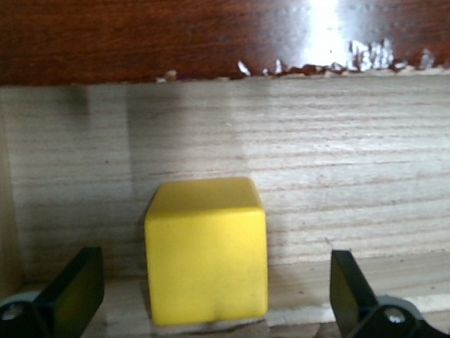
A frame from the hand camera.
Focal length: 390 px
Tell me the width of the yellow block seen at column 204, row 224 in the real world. 4.9 centimetres
